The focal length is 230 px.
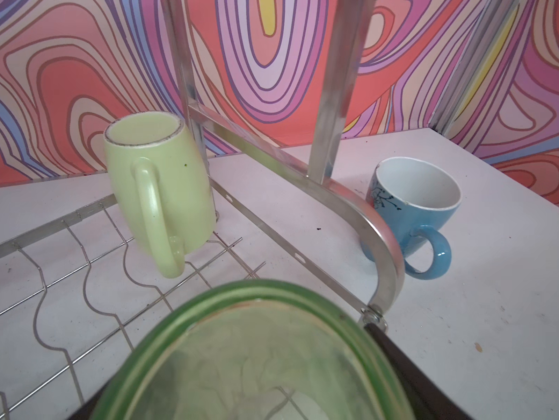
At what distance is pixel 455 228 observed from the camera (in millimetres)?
353

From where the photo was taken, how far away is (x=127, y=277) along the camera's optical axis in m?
0.257

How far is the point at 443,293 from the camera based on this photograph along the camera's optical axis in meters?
0.279

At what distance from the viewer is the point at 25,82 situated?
31.1 centimetres

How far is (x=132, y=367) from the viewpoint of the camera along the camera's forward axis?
0.069 metres

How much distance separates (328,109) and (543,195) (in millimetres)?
593

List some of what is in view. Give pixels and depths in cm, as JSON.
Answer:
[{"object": "dish rack", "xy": [342, 90], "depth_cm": 11.5}]

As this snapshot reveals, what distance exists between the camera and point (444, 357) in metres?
0.232

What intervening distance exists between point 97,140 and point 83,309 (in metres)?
0.280

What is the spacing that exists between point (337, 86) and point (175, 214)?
145 mm

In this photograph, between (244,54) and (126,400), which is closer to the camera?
(126,400)

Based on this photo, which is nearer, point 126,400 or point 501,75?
point 126,400

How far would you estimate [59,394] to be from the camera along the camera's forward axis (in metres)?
0.185

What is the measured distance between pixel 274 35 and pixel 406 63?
29.6 centimetres

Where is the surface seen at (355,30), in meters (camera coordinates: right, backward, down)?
(0.032, -0.101, -0.071)

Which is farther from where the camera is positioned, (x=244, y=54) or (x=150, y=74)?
(x=244, y=54)

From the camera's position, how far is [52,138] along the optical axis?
0.359 metres

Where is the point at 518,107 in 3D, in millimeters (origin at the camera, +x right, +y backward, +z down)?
(469, -481, -188)
